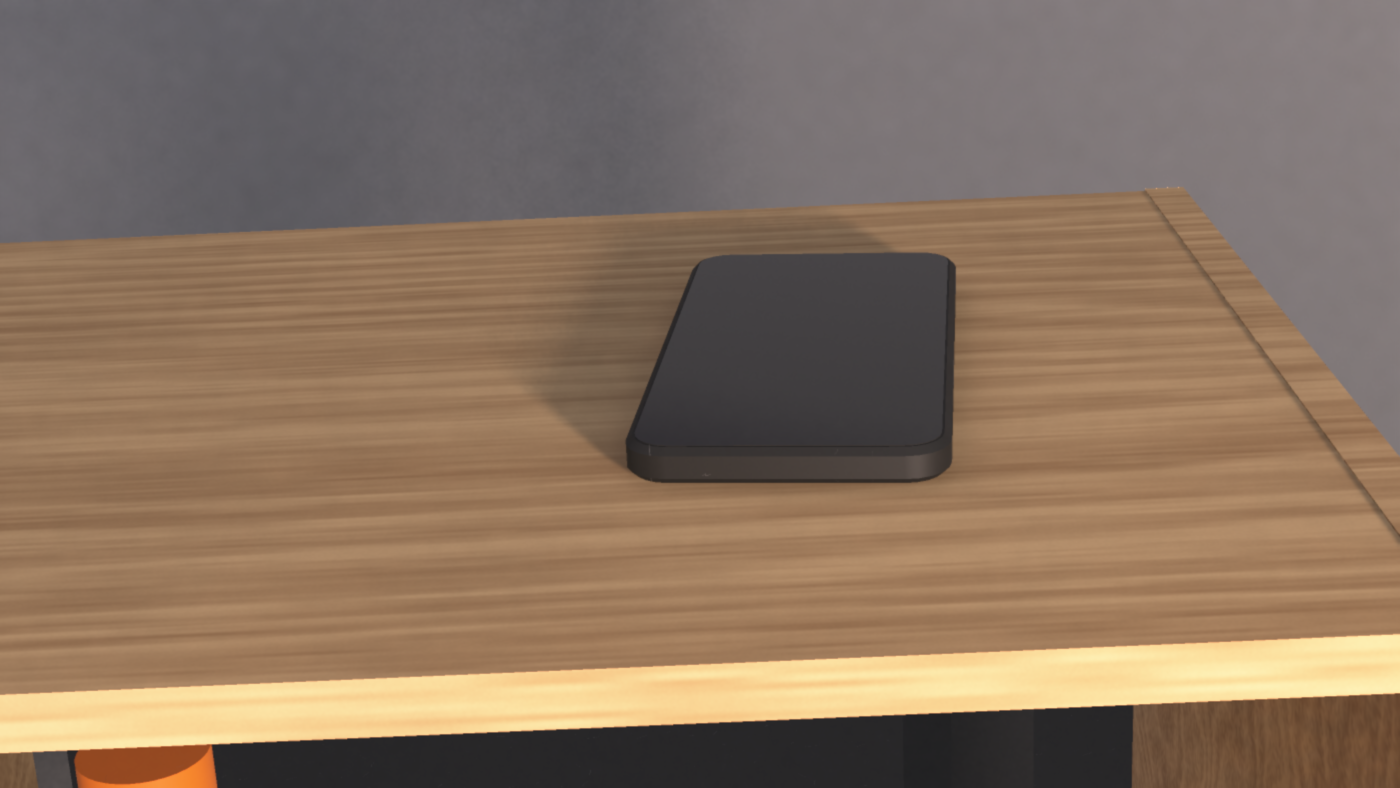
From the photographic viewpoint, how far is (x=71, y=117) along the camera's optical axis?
14.064 ft

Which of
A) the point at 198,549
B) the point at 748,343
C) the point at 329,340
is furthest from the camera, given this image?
the point at 329,340

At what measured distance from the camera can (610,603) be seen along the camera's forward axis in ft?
1.358

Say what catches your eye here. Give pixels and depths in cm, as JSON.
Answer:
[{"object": "phone", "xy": [803, 372], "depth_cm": 50.3}]

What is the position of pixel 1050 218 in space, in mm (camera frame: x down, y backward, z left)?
(-50, -641, -99)

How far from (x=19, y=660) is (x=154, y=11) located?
3842 millimetres

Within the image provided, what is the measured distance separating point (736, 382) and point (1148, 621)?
0.131 meters

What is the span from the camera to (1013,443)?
480 mm

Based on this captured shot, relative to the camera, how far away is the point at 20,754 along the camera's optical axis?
0.714 metres

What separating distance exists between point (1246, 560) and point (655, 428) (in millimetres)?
126

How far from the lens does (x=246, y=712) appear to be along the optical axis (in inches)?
15.43

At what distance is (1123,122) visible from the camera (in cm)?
309.7

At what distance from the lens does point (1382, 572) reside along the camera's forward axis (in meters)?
0.411

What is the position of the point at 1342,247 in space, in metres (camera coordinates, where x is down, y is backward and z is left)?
(-0.193, -2.980, -0.848)

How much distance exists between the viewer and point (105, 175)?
428.5 centimetres

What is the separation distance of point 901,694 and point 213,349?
24.2 centimetres

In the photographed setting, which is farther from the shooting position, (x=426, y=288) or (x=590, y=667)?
(x=426, y=288)
